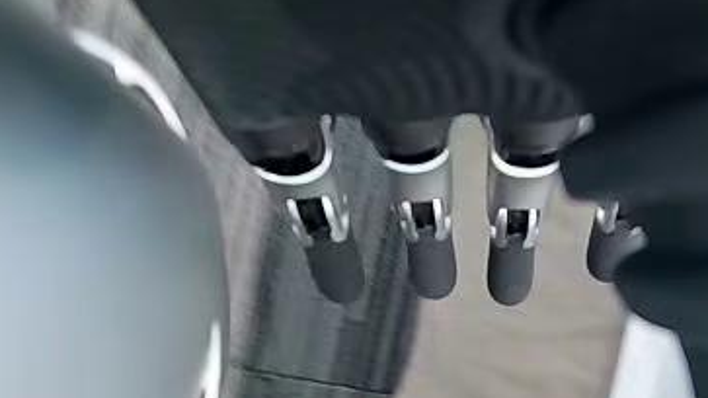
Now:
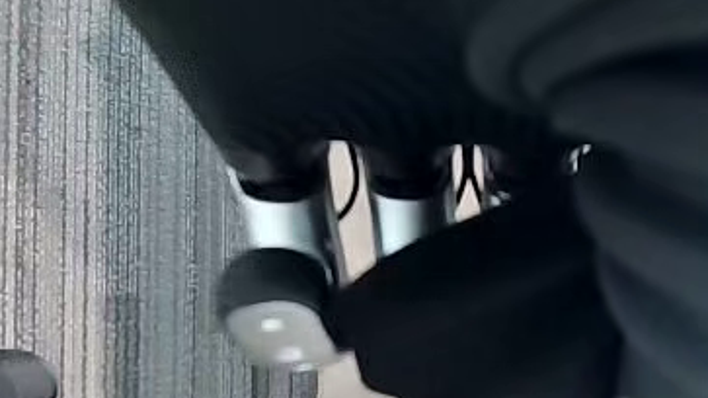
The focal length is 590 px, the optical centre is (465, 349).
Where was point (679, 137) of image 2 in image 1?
on the gripper
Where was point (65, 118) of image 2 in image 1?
out of view
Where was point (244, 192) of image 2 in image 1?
on the gripper
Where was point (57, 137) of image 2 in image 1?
out of view
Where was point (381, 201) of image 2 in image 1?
on the gripper
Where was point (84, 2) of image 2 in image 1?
out of view
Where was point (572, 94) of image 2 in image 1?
on the gripper
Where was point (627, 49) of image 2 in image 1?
on the gripper
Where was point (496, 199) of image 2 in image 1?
on the gripper
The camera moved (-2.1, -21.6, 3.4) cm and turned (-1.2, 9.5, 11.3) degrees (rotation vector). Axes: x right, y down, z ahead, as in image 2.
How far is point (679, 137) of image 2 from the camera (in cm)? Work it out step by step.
In image 1: it moves with the camera, so can't triangulate
Estimated depth ≈ 5.7 cm
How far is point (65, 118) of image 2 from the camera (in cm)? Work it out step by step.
In image 1: out of view, so can't triangulate
Estimated depth ≈ 52.7 cm
